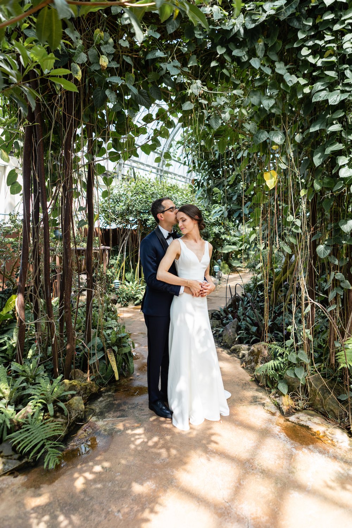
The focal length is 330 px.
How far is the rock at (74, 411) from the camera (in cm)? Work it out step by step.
Edge pixels: (73, 397), (79, 422)
Real span ≈ 16.8 cm
Span in pixels = √((79 − 73)² + (422 − 397)²) = 26 px
Depth = focal length × real span / span in pixels = 330 × 16.8 / 26 = 213.2 cm
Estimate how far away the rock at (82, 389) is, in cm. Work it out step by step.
Edge pixels: (63, 380), (90, 396)
Real span ≈ 23.0 cm
Span in pixels = √((90 − 63)² + (396 − 380)²) = 31 px
Depth = focal length × real span / span in pixels = 330 × 23.0 / 31 = 244.8 cm
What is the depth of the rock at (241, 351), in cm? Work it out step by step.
Edge pixels: (229, 349), (250, 349)
Real span ≈ 21.6 cm
Span in pixels = 250 − 229 = 21 px
Depth = focal length × real span / span in pixels = 330 × 21.6 / 21 = 339.4 cm
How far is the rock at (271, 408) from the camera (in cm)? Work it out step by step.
Edge pixels: (264, 402), (276, 414)
Real span ≈ 12.2 cm
Span in pixels = √((276 − 264)² + (414 − 402)²) = 17 px
Depth = focal length × real span / span in pixels = 330 × 12.2 / 17 = 236.8 cm
